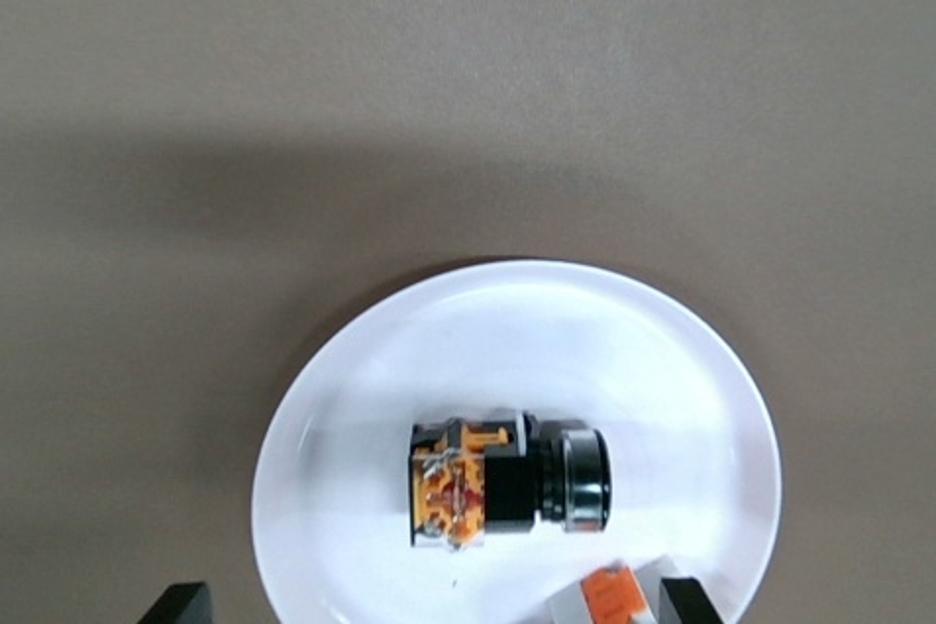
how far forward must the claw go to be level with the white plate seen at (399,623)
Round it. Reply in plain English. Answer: Moving straight along its axis, the tool tip reaches the level of the white plate seen at (399,623) after 5 inches.
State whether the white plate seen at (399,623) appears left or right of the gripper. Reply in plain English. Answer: The lateral correction needed for the white plate seen at (399,623) is to the left.
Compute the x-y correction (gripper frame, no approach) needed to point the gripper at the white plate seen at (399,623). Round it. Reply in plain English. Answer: The sideways and vertical offset from the gripper's axis to the white plate seen at (399,623) is 1 inch to the left and 3 inches down.
